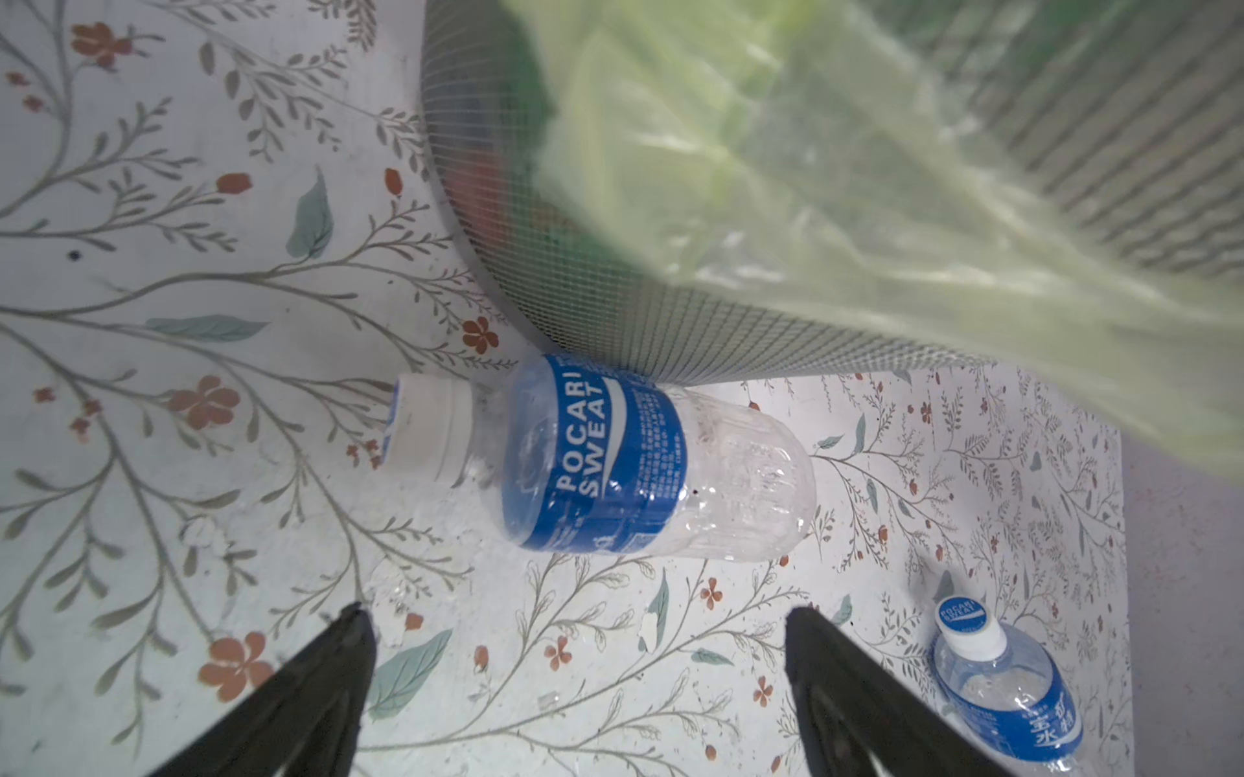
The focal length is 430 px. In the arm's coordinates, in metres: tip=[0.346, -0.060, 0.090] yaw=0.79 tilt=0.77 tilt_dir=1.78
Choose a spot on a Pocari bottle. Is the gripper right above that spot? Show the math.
Pocari bottle: pixel (602, 462)
Spot straight below the gripper: (490, 554)
Gap right in the image ≈ 0.013 m
Gap up in the image ≈ 0.034 m
Image right, in the arm's axes = (cos(yaw), sin(yaw)) = (cos(0.79), sin(0.79)) = (0.704, 0.710)
Image up, in the arm's axes = (-sin(yaw), cos(yaw)) = (-0.710, 0.704)
Move = gap right × image right + gap up × image up = 0.013 × (0.704, 0.710) + 0.034 × (-0.710, 0.704) = (-0.015, 0.033) m
Target = tip + move = (0.346, -0.060) + (-0.015, 0.033) = (0.331, -0.027) m
Length of the move = √((-0.015)² + 0.033²) = 0.036 m
Lined up (within 0.02 m)? 0.036 ≥ 0.02, so no
